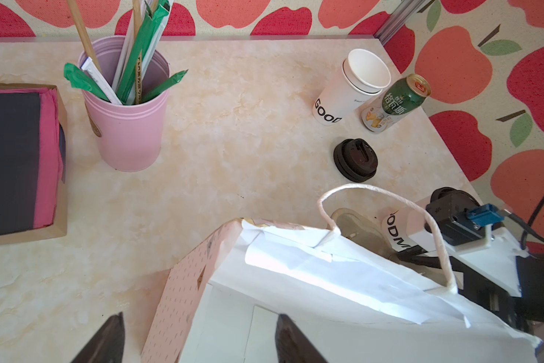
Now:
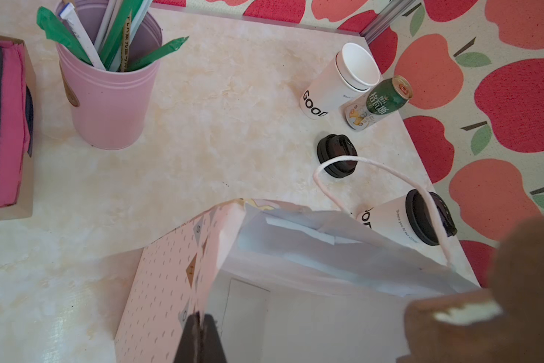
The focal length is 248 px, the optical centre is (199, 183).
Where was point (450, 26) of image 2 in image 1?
[471, 16]
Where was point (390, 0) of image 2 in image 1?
[402, 0]
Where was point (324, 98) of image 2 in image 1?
[336, 105]
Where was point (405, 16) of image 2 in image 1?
[420, 12]
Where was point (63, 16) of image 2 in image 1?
[84, 68]
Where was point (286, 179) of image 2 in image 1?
[302, 187]
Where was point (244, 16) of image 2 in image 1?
[251, 36]
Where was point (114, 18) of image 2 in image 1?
[127, 60]
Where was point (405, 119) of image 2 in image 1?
[432, 116]
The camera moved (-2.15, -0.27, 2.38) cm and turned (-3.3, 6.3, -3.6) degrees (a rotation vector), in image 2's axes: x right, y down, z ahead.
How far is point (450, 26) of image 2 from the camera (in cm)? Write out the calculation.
In image 1: (471, 16)
Lens distortion: small, but non-square pixels can throw off triangulation
Depth ≈ 62.2 cm
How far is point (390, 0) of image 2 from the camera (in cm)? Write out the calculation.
In image 1: (402, 0)
Lens distortion: small, but non-square pixels can throw off triangulation
Depth ≈ 70.5 cm
